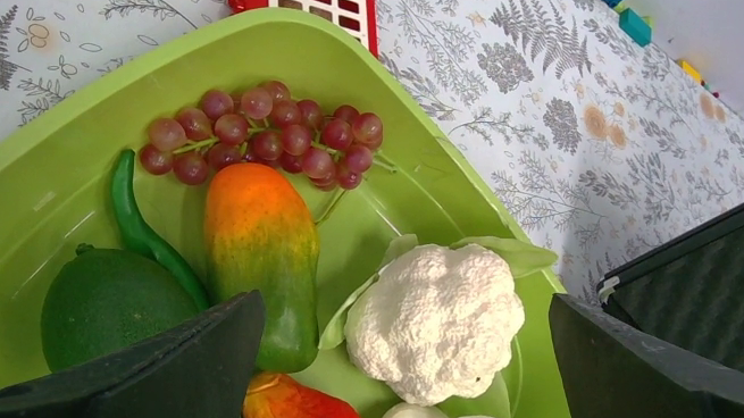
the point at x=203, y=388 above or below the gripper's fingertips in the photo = below
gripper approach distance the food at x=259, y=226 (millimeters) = 89
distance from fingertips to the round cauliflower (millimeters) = 136
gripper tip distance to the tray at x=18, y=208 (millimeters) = 187
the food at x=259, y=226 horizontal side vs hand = left
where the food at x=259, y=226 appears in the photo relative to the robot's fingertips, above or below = above
